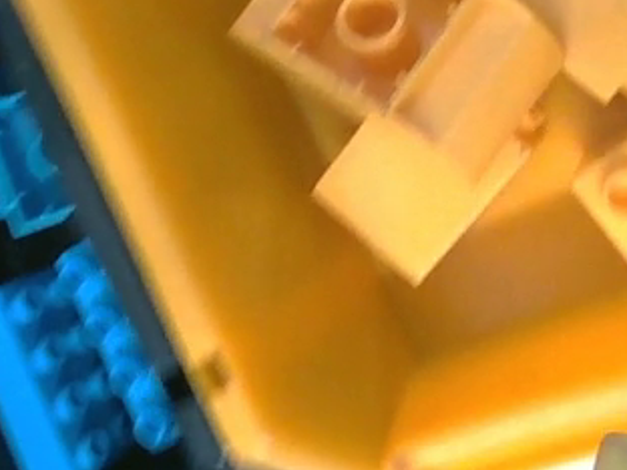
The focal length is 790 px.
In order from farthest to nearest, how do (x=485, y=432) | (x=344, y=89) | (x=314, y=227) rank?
(x=314, y=227)
(x=485, y=432)
(x=344, y=89)

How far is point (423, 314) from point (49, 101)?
0.357 ft

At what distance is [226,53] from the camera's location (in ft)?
0.618

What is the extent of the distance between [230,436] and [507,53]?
88mm

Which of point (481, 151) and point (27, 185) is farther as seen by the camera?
point (27, 185)

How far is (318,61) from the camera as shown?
6.08 inches

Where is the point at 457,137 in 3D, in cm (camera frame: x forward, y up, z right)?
(14.4, 1.8, 2.6)

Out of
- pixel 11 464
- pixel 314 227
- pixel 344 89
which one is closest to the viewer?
pixel 344 89

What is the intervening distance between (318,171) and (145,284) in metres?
0.065

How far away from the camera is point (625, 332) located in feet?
0.546

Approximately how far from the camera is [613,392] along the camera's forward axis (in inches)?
6.19

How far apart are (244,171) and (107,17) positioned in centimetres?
4.4

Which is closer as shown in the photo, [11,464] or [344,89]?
[344,89]

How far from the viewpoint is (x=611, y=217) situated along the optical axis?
0.152m

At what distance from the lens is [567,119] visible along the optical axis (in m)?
0.183

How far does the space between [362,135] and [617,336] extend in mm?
68

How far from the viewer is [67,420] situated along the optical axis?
234 millimetres

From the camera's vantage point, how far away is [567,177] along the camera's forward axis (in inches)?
7.40

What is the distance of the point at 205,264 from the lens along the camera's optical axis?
153mm

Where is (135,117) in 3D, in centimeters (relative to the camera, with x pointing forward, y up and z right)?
(15.2, 2.3, -3.5)

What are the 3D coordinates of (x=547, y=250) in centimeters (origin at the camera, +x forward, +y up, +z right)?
(19.4, -0.3, 5.6)

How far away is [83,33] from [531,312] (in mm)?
124

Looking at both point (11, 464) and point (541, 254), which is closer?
point (541, 254)
